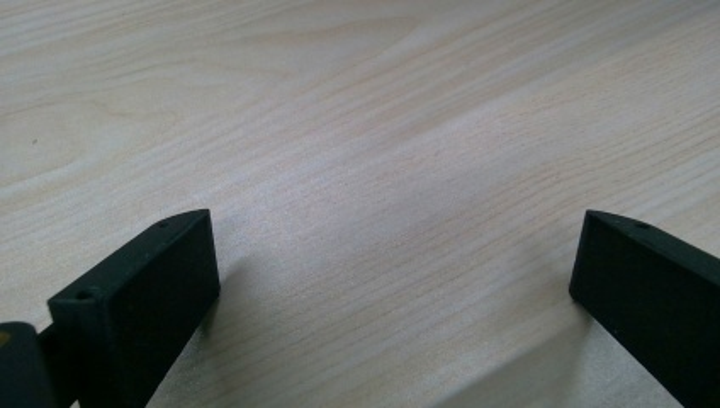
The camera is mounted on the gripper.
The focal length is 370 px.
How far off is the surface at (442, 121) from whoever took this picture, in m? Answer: approximately 0.164 m
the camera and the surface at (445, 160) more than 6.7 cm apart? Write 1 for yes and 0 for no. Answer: 1
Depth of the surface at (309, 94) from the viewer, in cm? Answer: approximately 17.1 cm
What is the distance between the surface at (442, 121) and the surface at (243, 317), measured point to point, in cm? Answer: approximately 11.4 cm
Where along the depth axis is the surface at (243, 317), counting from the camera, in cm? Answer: approximately 12.6 cm
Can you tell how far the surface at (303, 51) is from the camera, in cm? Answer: approximately 18.4 cm
